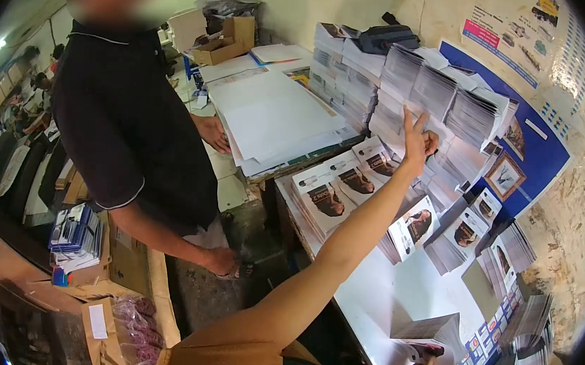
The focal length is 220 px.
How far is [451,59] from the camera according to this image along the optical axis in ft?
1.610

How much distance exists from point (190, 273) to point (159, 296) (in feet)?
0.884

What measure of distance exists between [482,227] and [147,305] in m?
1.507

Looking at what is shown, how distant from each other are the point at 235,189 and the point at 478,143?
54.87 inches

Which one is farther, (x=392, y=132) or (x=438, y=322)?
(x=392, y=132)

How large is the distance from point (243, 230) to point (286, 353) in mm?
1014

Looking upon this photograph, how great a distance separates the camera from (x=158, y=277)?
3.330 ft

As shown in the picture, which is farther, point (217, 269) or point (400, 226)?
point (217, 269)

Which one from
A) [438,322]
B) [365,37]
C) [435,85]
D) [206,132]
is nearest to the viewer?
[438,322]

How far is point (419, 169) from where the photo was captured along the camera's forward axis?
1.279ft

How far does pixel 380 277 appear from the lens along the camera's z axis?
482 millimetres

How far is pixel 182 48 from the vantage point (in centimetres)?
147.6

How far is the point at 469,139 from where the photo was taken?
13.79 inches

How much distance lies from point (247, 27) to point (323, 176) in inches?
49.14

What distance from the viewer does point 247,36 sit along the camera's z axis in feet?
3.975

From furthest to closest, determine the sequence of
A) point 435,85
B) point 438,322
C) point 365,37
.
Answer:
point 365,37, point 435,85, point 438,322

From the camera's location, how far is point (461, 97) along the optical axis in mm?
329

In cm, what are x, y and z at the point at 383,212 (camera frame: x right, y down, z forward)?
(15.9, 5.2, 35.6)

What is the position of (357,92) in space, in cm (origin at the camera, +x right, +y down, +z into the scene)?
(21.1, -29.1, 63.6)

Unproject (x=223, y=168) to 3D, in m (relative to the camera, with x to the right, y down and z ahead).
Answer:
(-0.487, -0.099, 1.471)

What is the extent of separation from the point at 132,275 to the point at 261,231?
83.0 cm

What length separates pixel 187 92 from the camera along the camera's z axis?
103.66 inches
